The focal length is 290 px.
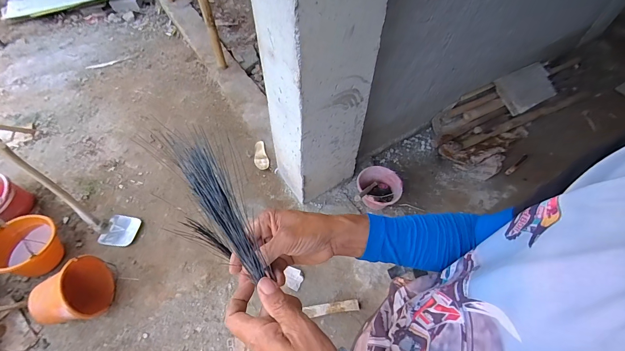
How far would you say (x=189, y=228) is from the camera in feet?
5.075

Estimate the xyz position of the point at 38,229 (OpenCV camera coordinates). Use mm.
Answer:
(-1289, 255, 1372)

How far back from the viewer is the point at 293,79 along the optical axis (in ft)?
3.264

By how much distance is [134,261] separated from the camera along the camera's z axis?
1448mm

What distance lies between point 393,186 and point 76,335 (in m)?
1.640

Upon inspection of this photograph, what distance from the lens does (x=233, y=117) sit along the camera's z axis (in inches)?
81.13

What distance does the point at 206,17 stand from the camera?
218.7 centimetres

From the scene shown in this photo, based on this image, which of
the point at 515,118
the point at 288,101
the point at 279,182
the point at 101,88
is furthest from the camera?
the point at 101,88

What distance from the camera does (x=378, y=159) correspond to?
185.7 cm

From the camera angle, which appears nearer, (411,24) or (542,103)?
(411,24)

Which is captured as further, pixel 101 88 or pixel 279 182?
pixel 101 88

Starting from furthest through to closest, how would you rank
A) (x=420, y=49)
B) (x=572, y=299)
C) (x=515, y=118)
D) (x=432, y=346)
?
(x=515, y=118) → (x=420, y=49) → (x=432, y=346) → (x=572, y=299)

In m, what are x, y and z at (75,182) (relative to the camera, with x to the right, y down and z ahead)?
(-1.379, 0.041, 1.694)

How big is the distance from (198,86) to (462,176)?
2002 millimetres

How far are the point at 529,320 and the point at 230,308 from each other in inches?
10.81

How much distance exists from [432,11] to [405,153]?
88.3 centimetres

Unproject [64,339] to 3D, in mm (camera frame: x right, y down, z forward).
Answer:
(-1058, 699, 1241)

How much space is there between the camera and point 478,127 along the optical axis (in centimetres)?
197.8

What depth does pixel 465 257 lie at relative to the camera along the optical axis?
0.364 meters

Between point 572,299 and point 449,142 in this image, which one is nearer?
point 572,299

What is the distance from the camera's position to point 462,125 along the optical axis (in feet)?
6.472

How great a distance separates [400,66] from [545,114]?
147.7cm

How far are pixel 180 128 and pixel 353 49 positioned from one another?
1481 millimetres
